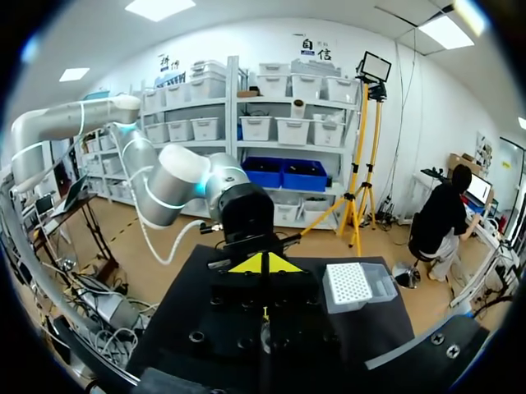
how wide is the white box at (256,126), more than 0.1 m? -> Yes
distance camera the rack at (231,103)
Measure in meters. No need to be exact. Tell me briefly. -> Estimated at 1.4 m.
Give me the range from the camera to the white box at (256,126). Measure in meters. No need to be exact. Tell me briefly. -> 1.5 m, roughly.
